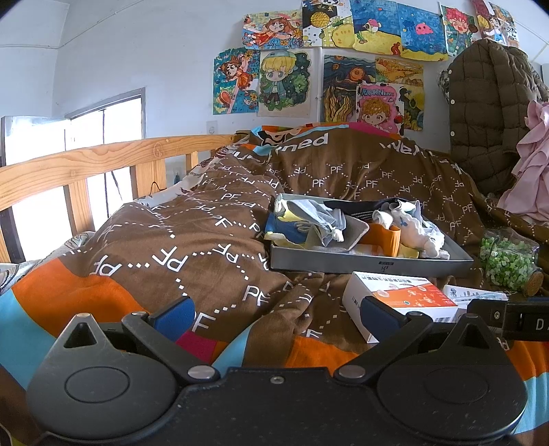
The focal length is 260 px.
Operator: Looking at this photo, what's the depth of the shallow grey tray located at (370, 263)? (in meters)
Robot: 0.348 m
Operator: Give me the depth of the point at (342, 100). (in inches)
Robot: 42.5 in
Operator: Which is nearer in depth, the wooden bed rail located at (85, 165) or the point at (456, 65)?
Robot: the wooden bed rail located at (85, 165)
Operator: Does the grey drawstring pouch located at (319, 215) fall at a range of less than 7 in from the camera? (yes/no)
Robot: no
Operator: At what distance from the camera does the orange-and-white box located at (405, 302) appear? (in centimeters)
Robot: 23.4 cm
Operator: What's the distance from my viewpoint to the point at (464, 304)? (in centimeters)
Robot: 26.2 cm
